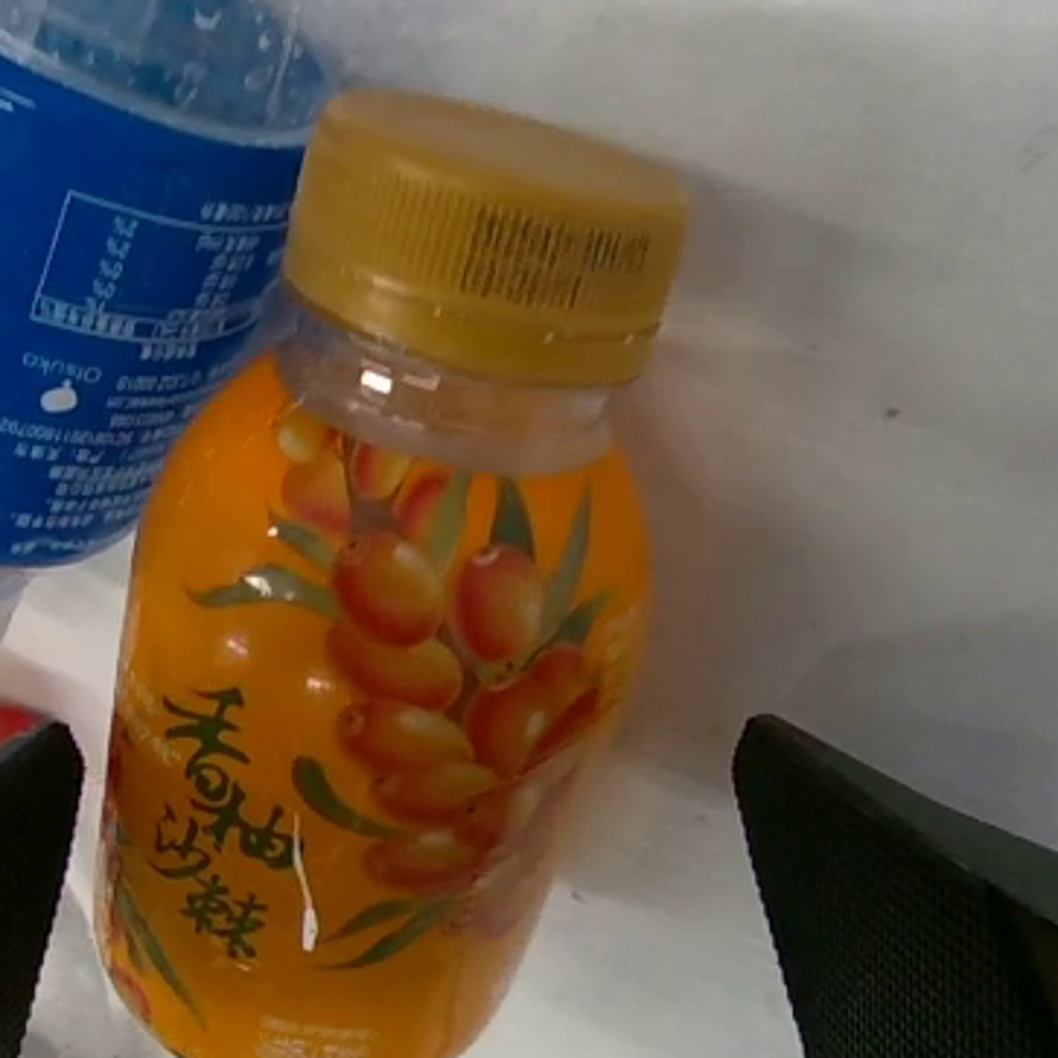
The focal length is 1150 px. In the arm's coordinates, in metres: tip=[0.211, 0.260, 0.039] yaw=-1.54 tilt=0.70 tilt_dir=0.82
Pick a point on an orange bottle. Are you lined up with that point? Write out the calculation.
Orange bottle: pixel (397, 657)
Where the gripper would land if lowered straight down: (408, 721)
Error right in the picture ≈ 0.016 m
Error up in the picture ≈ 0.025 m
Picture right, in the arm's axes = (cos(yaw), sin(yaw)) = (cos(-1.54), sin(-1.54)) = (0.031, -1.000)
Picture up, in the arm's axes = (-sin(yaw), cos(yaw)) = (1.000, 0.031)
Move = error right · picture right + error up · picture up = 0.016 · (0.031, -1.000) + 0.025 · (1.000, 0.031) = (0.025, -0.015) m
New position = tip + move = (0.211, 0.260) + (0.025, -0.015) = (0.236, 0.245) m
Length of the move = √(0.025² + (-0.015)²) = 0.029 m
Lined up (within 0.02 m)? 0.029 ≥ 0.02, so no
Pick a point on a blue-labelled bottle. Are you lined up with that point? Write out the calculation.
Blue-labelled bottle: pixel (33, 275)
Where the gripper would land if lowered straight down: (408, 721)
Error right in the picture ≈ -0.032 m
Error up in the picture ≈ 0.057 m
Picture right, in the arm's axes = (cos(yaw), sin(yaw)) = (cos(-1.54), sin(-1.54)) = (0.031, -1.000)
Picture up, in the arm's axes = (-sin(yaw), cos(yaw)) = (1.000, 0.031)
Move = error right · picture right + error up · picture up = -0.032 · (0.031, -1.000) + 0.057 · (1.000, 0.031) = (0.056, 0.034) m
New position = tip + move = (0.211, 0.260) + (0.056, 0.034) = (0.267, 0.294) m
Length of the move = √(0.056² + 0.034²) = 0.066 m
Lined up (within 0.02 m)? 0.066 ≥ 0.02, so no
